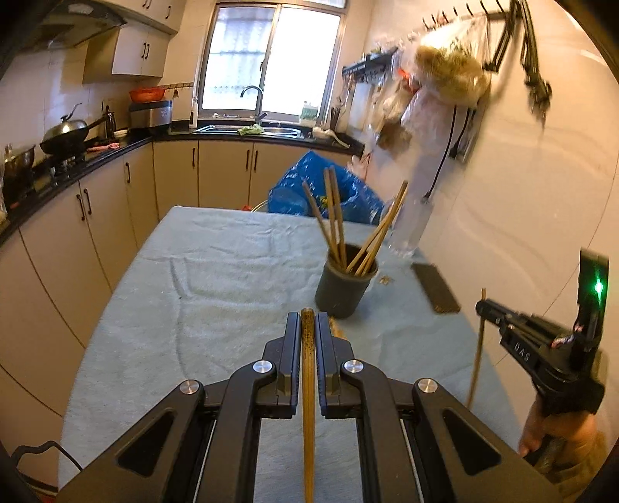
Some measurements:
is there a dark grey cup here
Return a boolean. True
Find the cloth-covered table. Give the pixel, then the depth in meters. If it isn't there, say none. (217, 278), 0.403 meters
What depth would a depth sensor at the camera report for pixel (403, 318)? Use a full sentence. Seen from the camera, pixel (403, 318) lies at a depth of 0.413 meters.
